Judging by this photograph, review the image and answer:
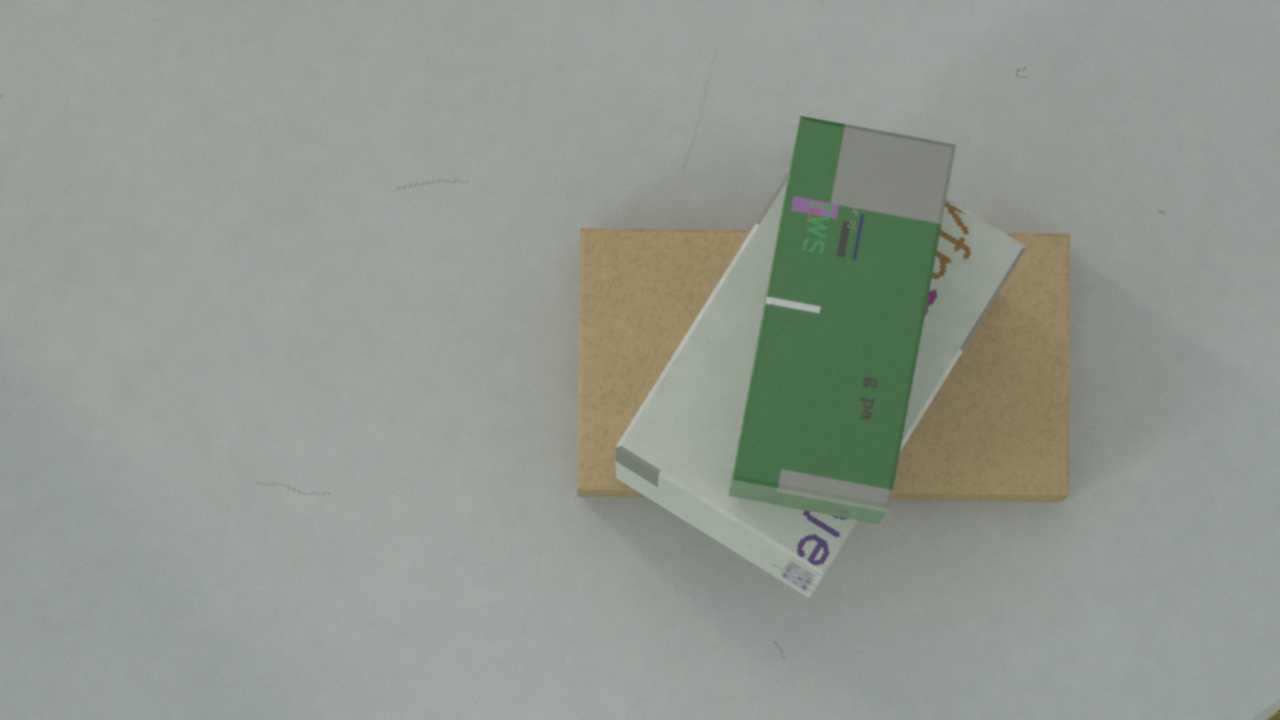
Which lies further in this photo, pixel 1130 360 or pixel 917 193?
pixel 1130 360

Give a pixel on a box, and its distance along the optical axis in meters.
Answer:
(842, 320), 0.910 meters

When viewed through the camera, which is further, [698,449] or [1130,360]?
[1130,360]

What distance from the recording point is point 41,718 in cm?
103.4

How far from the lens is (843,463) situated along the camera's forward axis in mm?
907

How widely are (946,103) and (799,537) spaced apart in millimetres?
141

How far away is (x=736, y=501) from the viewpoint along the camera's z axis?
946mm

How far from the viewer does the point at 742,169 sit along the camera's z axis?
3.436 feet

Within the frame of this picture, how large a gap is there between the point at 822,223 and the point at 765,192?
0.445 feet

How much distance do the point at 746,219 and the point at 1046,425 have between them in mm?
80

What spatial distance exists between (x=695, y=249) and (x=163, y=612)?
13.6 centimetres

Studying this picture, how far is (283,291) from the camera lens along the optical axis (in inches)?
41.11

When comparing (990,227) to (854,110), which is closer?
(990,227)

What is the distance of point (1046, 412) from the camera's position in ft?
3.352

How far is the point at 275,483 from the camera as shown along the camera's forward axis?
1040 millimetres

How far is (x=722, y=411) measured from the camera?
948mm

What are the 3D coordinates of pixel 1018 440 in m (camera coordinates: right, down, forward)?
(0.079, 0.017, 1.021)

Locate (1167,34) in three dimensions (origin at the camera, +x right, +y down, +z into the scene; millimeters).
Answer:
(113, -70, 1051)
